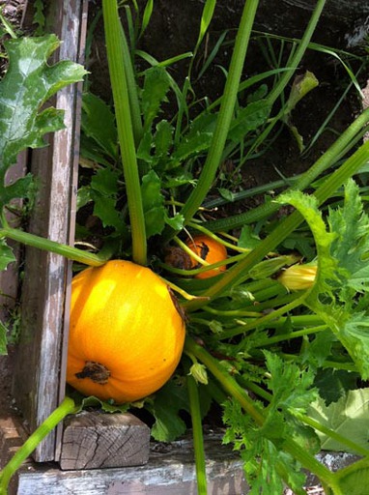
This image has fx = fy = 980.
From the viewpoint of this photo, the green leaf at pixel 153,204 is 1103 millimetres away.
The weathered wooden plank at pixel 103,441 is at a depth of 1043 millimetres.
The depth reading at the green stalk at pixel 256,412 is 1035 millimetres.
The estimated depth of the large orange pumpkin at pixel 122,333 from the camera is 1056 millimetres.
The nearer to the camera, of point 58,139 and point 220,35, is point 58,139.
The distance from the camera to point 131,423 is 1061 millimetres.
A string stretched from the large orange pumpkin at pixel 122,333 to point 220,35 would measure 469 millimetres.
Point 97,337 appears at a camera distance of 1056 millimetres.
